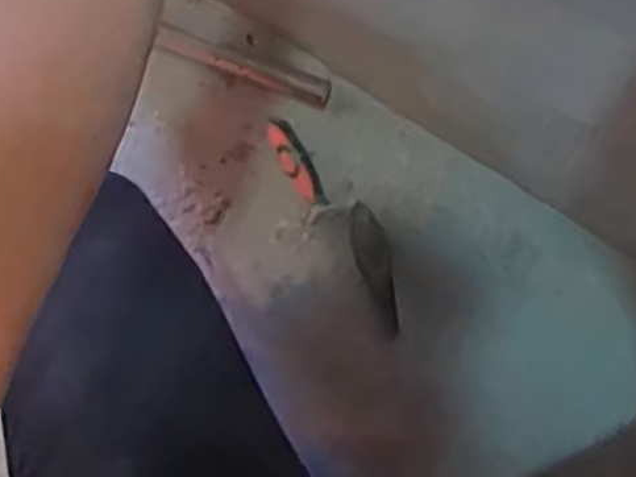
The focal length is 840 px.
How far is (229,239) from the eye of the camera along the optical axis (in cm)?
91.8

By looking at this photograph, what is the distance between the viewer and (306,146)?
0.928 meters

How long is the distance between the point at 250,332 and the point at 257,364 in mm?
35

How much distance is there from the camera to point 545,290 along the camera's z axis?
0.903 meters

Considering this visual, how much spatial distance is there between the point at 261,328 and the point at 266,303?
27mm

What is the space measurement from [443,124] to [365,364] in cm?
26.6

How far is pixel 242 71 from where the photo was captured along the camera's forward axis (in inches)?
37.15

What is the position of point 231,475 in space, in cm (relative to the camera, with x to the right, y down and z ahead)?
(-5.9, 16.2, 58.3)

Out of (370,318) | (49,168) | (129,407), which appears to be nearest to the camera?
(49,168)

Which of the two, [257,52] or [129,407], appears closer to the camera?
[129,407]

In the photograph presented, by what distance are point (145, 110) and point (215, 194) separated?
0.120 m

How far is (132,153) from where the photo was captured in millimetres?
914

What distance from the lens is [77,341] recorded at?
578 millimetres

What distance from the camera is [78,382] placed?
1.834 feet

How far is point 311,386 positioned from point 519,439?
226 millimetres

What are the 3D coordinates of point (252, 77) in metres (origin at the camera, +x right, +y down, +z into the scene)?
(-0.074, -0.181, 0.944)

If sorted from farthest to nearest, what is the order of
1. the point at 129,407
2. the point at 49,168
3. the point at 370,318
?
the point at 370,318
the point at 129,407
the point at 49,168

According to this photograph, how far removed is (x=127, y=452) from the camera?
21.70 inches

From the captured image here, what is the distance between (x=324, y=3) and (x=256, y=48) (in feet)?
0.632

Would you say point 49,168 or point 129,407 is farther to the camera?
point 129,407

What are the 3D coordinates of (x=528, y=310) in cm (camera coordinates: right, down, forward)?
(22.7, 7.7, 90.7)

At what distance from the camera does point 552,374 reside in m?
0.893

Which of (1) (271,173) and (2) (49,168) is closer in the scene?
(2) (49,168)
